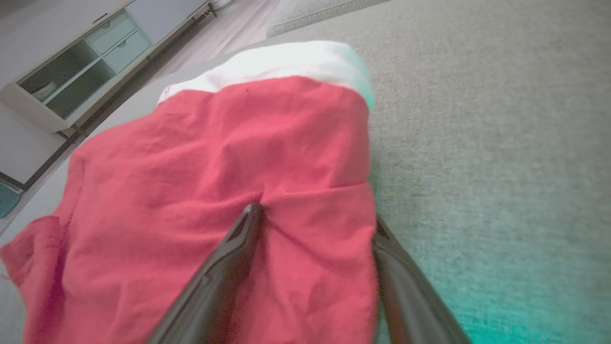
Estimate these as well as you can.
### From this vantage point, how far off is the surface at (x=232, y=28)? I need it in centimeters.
approximately 201.1 cm

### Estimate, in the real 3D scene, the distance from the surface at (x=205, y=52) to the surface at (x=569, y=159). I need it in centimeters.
approximately 230.7 cm

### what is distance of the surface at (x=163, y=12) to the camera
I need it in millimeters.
approximately 2005 mm

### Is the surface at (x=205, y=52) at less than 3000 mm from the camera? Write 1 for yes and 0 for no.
1

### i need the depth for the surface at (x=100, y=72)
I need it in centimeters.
approximately 167.5 cm

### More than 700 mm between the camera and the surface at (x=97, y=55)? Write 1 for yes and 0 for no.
1

